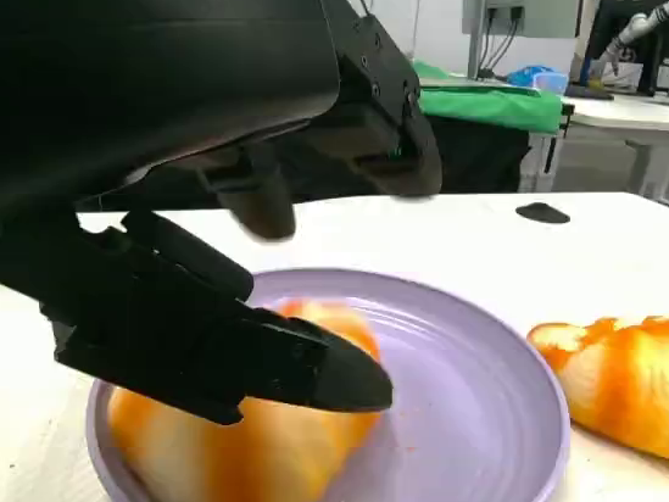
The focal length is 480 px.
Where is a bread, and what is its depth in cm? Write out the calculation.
Position in the image: (258, 470)
Edge pixels: (123, 455), (340, 470)
Apparent span = sqrt((340 - 123)^2 + (470 - 455)^2) = 218 px
Physical span: about 7.7 cm
Distance from the camera = focal length * physical span / apparent span = 480 * 7.7 / 218 = 17.0 cm
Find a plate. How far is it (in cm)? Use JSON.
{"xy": [469, 446], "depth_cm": 20.5}
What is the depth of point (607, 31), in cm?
234.0
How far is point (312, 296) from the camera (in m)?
0.30
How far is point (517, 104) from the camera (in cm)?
83.4
